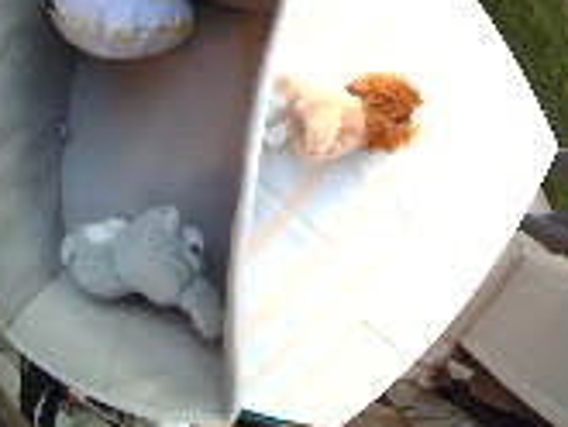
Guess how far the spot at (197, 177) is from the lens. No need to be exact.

Approximately 27 cm

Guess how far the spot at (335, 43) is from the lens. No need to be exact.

Approximately 24 cm

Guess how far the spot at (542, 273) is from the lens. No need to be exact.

Approximately 117 cm

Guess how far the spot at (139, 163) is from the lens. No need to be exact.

Approximately 26 cm

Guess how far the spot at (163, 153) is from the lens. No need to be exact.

Approximately 26 cm

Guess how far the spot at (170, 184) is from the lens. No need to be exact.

Approximately 27 cm

